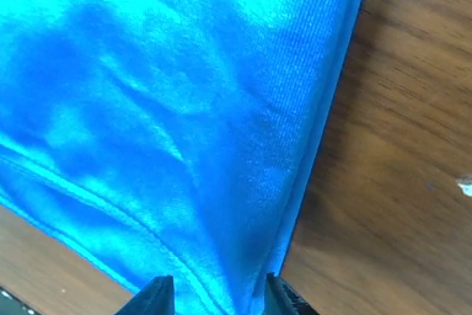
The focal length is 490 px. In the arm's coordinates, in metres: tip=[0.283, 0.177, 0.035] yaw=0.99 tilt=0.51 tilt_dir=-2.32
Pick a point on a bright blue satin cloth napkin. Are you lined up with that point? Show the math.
Bright blue satin cloth napkin: pixel (123, 79)
Where the gripper would land: (244, 244)
Gap right in the picture ~ -0.045 m
Gap up in the picture ~ 0.046 m
Picture right, in the arm's axes = (cos(yaw), sin(yaw)) = (cos(0.99), sin(0.99)) = (0.549, 0.836)
Picture up, in the arm's axes = (-sin(yaw), cos(yaw)) = (-0.836, 0.549)
Move = gap right * picture right + gap up * picture up = -0.045 * (0.549, 0.836) + 0.046 * (-0.836, 0.549) = (-0.063, -0.012) m
Goal = tip + move = (0.283, 0.177) + (-0.063, -0.012) = (0.220, 0.165) m
Length of the move = sqrt((-0.063)**2 + (-0.012)**2) = 0.064 m
Lined up (within 0.02 m)? 0.064 >= 0.02, so no
